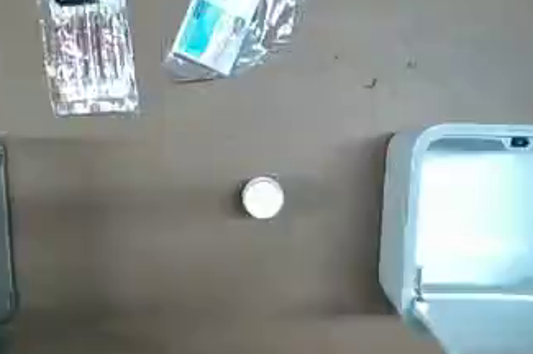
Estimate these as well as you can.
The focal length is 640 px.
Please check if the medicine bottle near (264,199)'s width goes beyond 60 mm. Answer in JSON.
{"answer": false}
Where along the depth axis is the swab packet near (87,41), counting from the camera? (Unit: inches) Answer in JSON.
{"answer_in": 20.7}
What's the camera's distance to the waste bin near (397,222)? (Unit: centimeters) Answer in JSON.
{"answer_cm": 48.2}
